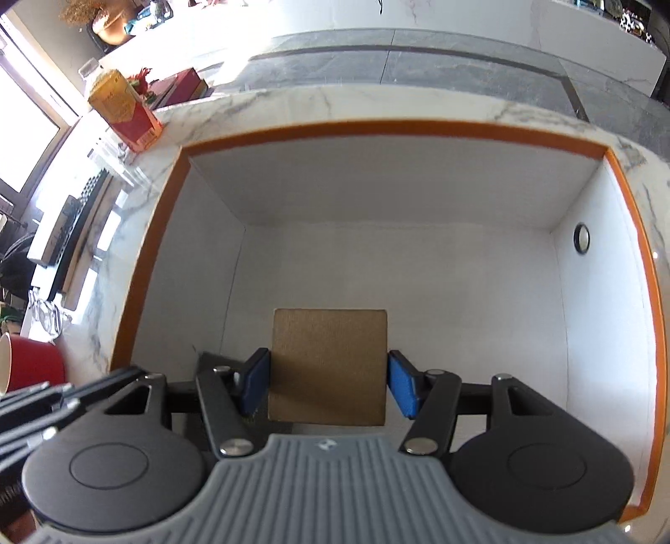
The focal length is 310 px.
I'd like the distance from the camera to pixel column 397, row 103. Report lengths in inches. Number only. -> 12.7
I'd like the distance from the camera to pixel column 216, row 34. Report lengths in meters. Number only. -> 1.248
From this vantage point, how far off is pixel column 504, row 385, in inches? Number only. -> 3.1
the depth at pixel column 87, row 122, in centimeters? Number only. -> 152.1
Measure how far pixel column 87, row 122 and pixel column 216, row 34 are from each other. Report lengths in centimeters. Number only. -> 116.5
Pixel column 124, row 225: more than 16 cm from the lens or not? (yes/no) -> Yes
